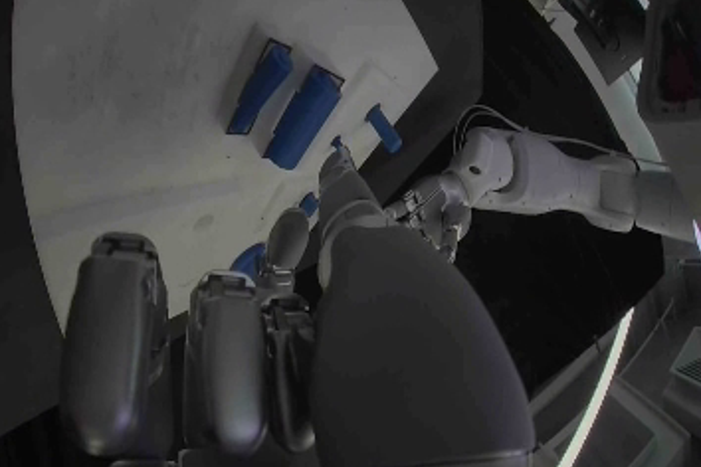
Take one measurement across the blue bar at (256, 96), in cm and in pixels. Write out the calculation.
Physical span ≈ 5.4 cm
Opposite edges: (236, 133), (285, 47)
Span in the image = sqrt((285 - 236)^2 + (133 - 47)^2) = 99 px
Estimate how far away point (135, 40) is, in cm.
8.8
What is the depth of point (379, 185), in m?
0.58
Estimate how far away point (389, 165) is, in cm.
52.2
